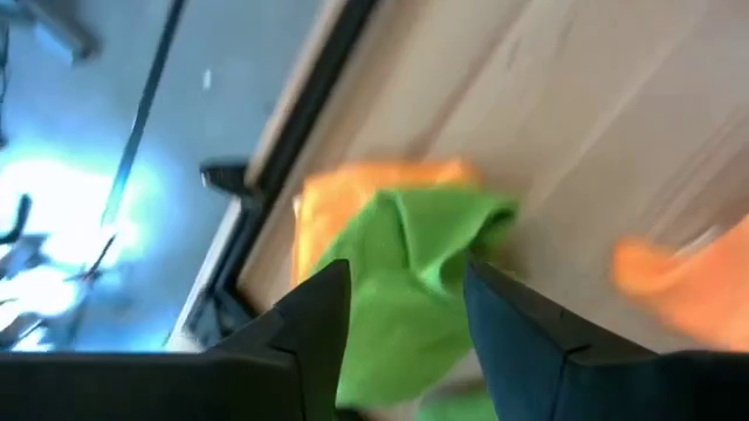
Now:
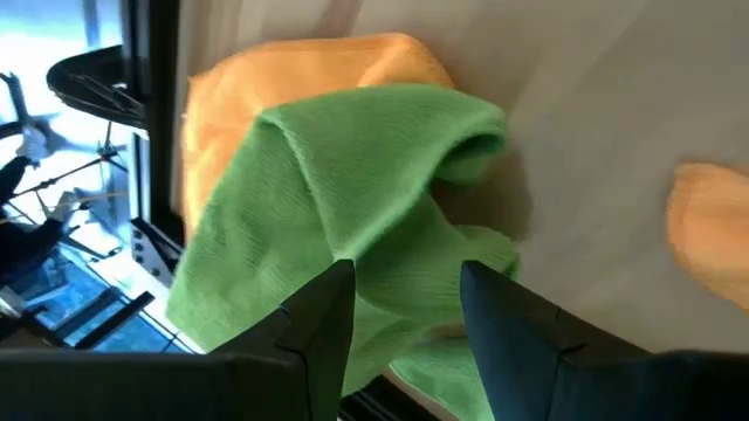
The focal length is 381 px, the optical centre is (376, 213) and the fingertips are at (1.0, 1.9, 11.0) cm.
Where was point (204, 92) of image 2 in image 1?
[322, 184]
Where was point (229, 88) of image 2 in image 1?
[344, 182]
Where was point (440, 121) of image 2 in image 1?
[482, 202]
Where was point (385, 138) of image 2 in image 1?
[451, 210]
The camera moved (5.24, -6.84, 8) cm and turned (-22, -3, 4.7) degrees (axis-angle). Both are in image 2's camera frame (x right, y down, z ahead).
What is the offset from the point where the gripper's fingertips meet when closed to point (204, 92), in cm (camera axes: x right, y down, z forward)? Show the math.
Match in image 1: (322, 184)
Lens distortion: small
Without the rotation = (322, 184) rotated by (22, 3, -4.7) degrees = (329, 30)
Parallax in x = 329 - 204 = 125 px
Pixels from centre = 329 - 376 = -47 px
Depth = (focal length * move right - pixels from centre * move ahead) / parallax = (381 * 5.24 - (-47) * 8) / 125 = (1996.44 - (-376)) / 125 = 2372.44 / 125 = 19.0 cm
Right of the camera = (x - centre x) * depth / focal length = (204 - 376) * 19.0 / 381 = -8.6 cm
Down from the camera = (y - centre y) * depth / focal length = (92 - 213) * 19.0 / 381 = -6.0 cm
Offset = (right, down, depth) - fingertips = (-8.6, -6.0, 19.0) - (1.0, 1.9, 11.0) = (-9.6, -7.9, 8.0) cm
If I closed now, would that point be between the fingertips? no
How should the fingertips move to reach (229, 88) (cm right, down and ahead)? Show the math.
Match in image 1: (344, 182)
Lens distortion: small
Without the rotation = (344, 182) rotated by (22, 3, -4.7) degrees = (353, 25)
Parallax in x = 353 - 229 = 124 px
Pixels from centre = 353 - 376 = -23 px
Depth = (focal length * move right - pixels from centre * move ahead) / parallax = (381 * 5.24 - (-23) * 8) / 124 = (1996.44 - (-184)) / 124 = 2180.44 / 124 = 17.6 cm
Right of the camera ≈ -6.9 cm
Down from the camera ≈ -5.9 cm
Offset = (right, down, depth) - fingertips = (-6.9, -5.9, 17.6) - (1.0, 1.9, 11.0) = (-7.9, -7.8, 6.6) cm
If I closed now, would that point be between the fingertips? no
